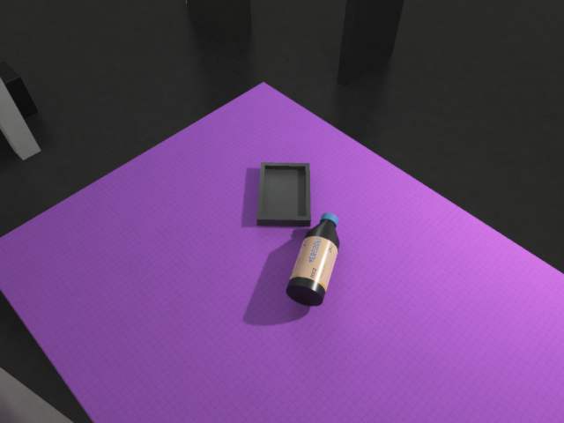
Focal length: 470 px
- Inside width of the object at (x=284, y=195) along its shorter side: 0.078 meters
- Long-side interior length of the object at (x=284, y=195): 0.121 meters
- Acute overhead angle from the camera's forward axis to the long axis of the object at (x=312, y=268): 17 degrees
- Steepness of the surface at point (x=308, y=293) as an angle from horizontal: 90 degrees
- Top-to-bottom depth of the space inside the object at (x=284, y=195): 0.011 meters
